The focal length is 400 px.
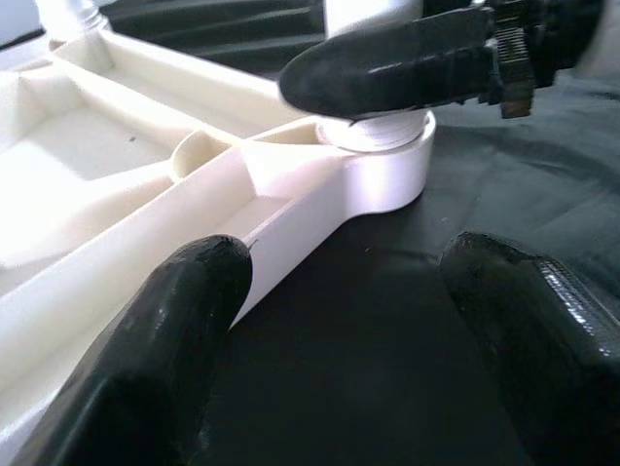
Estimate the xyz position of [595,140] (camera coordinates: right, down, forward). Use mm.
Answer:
(152, -49, 210)

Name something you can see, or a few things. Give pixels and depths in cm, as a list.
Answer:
- socket (383, 161): 16.5 cm

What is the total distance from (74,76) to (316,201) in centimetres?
23.0

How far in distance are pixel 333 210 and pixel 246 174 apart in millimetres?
44

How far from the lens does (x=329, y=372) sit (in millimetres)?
145

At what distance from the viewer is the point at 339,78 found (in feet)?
0.414

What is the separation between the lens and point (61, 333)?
0.148 meters

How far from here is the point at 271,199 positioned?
193 millimetres

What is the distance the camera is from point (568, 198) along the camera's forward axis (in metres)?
0.187

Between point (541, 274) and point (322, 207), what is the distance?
0.106m

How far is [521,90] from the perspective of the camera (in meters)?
0.120

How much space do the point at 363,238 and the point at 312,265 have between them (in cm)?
2.8

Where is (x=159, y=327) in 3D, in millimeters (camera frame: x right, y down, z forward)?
(-23, 15, 62)

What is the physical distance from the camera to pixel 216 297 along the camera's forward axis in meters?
0.078

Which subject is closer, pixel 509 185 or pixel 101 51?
pixel 509 185

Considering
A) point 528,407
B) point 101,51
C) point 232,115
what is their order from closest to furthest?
point 528,407 → point 232,115 → point 101,51

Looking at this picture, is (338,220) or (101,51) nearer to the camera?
(338,220)

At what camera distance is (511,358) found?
70mm
